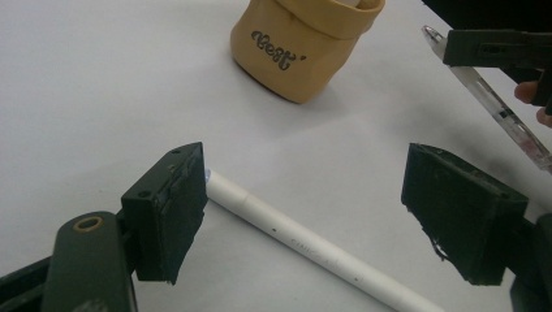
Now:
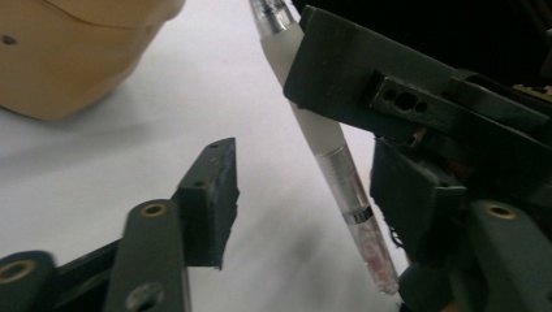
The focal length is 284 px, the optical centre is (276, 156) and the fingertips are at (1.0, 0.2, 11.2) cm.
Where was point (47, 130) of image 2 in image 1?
[301, 109]
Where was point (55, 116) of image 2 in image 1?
[306, 100]
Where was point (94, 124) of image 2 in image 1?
[321, 104]
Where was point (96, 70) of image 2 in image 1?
[333, 66]
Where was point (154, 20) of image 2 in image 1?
[361, 33]
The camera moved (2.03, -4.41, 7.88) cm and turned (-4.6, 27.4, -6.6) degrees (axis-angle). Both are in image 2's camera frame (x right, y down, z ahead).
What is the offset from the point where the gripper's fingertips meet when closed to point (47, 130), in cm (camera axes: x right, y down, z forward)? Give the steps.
In image 1: (301, 109)
Lens distortion: small
Corrected for the turn = (301, 109) rotated by (4.6, -27.4, 6.6) degrees = (166, 76)
Parallax in x = 166 − 47 = 119 px
Pixels from centre = 166 − 276 = -110 px
Depth = (focal length × move right − pixels from centre × move ahead) ÷ parallax = (284 × 2.03 − (-110) × 7.88) ÷ 119 = (576.52 − (-866.8)) ÷ 119 = 1443.32 ÷ 119 = 12.1 cm
Right of the camera = (x − centre x) × depth ÷ focal length = (47 − 276) × 12.1 ÷ 284 = -9.8 cm
Down from the camera = (y − centre y) × depth ÷ focal length = (130 − 156) × 12.1 ÷ 284 = -1.1 cm
From the fingertips = (right, down, depth) − fingertips = (-9.8, -1.1, 12.1) − (1.0, 0.2, 11.2) = (-10.8, -1.3, 0.9) cm
Between the fingers? no
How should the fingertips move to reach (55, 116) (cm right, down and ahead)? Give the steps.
In image 1: (306, 100)
Lens distortion: small
Corrected for the turn = (306, 100) rotated by (4.6, -27.4, 6.6) degrees = (173, 67)
Parallax in x = 173 − 55 = 118 px
Pixels from centre = 173 − 276 = -103 px
Depth = (focal length × move right − pixels from centre × move ahead) ÷ parallax = (284 × 2.03 − (-103) × 7.88) ÷ 118 = (576.52 − (-811.64)) ÷ 118 = 1388.16 ÷ 118 = 11.8 cm
Right of the camera = (x − centre x) × depth ÷ focal length = (55 − 276) × 11.8 ÷ 284 = -9.2 cm
Down from the camera = (y − centre y) × depth ÷ focal length = (116 − 156) × 11.8 ÷ 284 = -1.7 cm
From the fingertips = (right, down, depth) − fingertips = (-9.2, -1.7, 11.8) − (1.0, 0.2, 11.2) = (-10.2, -1.9, 0.6) cm
Between the fingers? no
